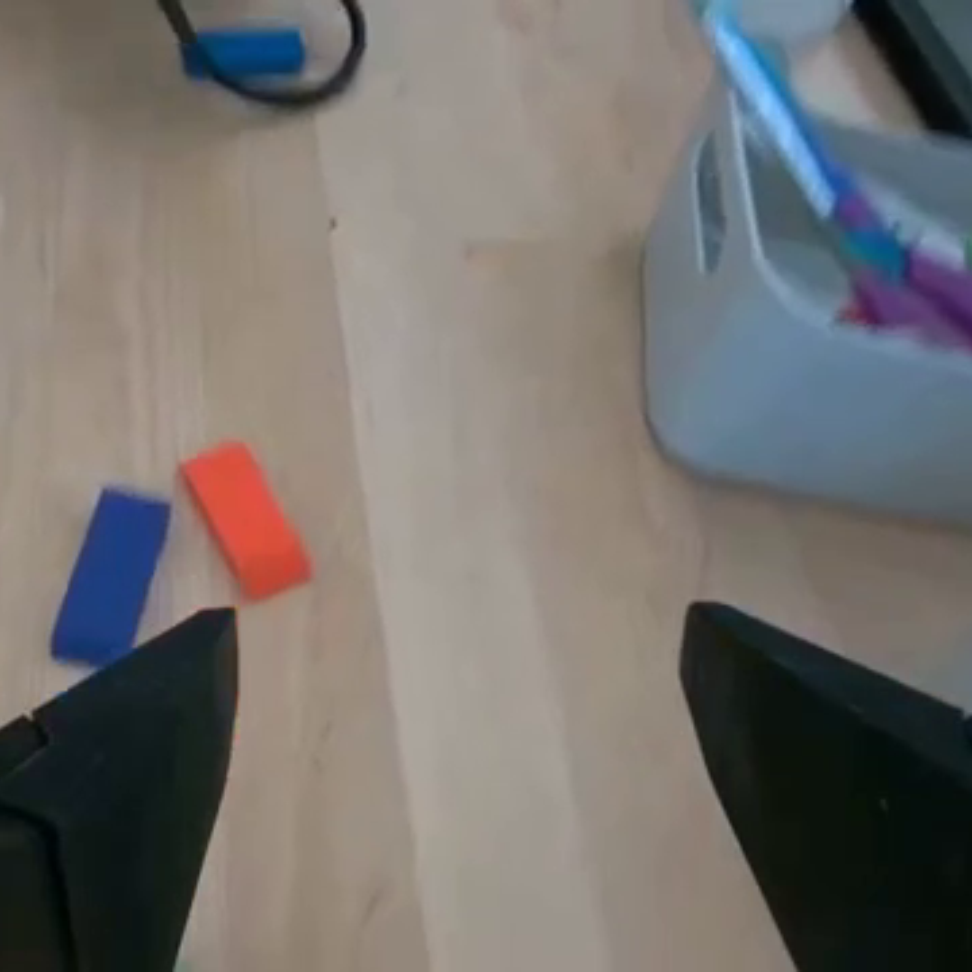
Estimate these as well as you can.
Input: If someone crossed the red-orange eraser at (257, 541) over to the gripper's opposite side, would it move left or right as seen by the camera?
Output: Right.
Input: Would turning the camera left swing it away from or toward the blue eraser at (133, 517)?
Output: Toward.
